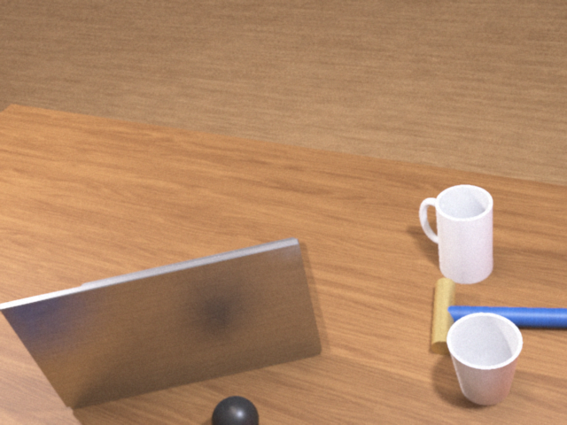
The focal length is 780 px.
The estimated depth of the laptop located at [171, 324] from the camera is 920 mm.
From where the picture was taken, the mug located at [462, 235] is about 1005 mm away.
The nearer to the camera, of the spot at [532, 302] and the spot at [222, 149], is the spot at [532, 302].
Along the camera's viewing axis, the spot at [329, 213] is 1225 mm out.
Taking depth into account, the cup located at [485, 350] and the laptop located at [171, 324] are 376 mm apart.
